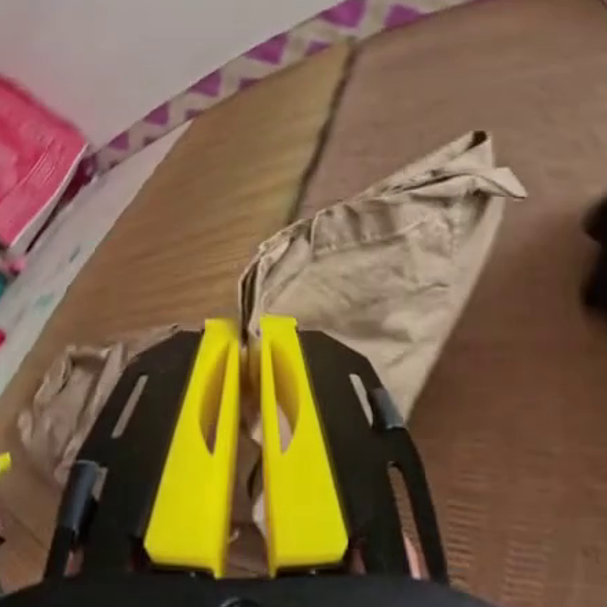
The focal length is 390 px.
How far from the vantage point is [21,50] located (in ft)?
6.50

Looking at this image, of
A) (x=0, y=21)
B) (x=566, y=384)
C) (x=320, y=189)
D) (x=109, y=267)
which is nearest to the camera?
(x=566, y=384)

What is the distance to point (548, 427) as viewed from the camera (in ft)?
1.22

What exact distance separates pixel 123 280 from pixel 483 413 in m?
1.09

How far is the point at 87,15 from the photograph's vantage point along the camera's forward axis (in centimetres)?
177.0

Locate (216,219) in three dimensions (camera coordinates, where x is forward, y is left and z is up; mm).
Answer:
(1069, 241, 239)

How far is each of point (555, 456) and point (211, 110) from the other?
7.329 ft

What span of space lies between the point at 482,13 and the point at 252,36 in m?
1.15

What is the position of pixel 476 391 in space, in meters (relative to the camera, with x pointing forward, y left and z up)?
(0.442, -0.211, -0.103)

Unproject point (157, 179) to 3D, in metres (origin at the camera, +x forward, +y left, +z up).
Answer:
(1.701, 0.673, 0.590)

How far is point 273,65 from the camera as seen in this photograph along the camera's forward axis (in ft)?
6.09

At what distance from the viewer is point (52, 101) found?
7.644 feet

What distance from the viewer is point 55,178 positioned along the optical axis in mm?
2431

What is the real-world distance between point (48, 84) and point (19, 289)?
154.6cm

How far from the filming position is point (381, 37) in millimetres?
1483

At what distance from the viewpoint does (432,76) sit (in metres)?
1.01

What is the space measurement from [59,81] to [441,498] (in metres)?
3.15

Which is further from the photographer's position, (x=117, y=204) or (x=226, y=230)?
(x=117, y=204)

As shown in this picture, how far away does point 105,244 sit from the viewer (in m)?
1.52

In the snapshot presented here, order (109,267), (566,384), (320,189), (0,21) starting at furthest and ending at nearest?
(0,21)
(109,267)
(320,189)
(566,384)

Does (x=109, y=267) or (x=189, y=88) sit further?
(x=189, y=88)

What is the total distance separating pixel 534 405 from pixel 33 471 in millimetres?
1030

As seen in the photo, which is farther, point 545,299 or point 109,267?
point 109,267
